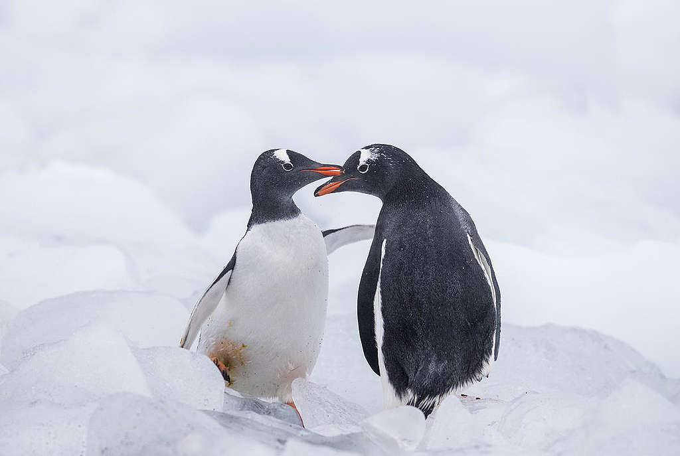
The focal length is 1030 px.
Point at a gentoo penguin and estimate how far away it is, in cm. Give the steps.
Pixel: (421, 283)
Edges: (390, 146), (445, 395)
Span in pixels = √((445 − 390)² + (395 − 146)²) = 255 px
Actual span ≈ 62.0 cm
Depth = focal length × actual span ÷ span in pixels = 1030 × 62.0 ÷ 255 = 250.4 cm
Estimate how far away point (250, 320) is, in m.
2.853
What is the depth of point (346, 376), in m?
3.284
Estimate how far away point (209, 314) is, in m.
2.927
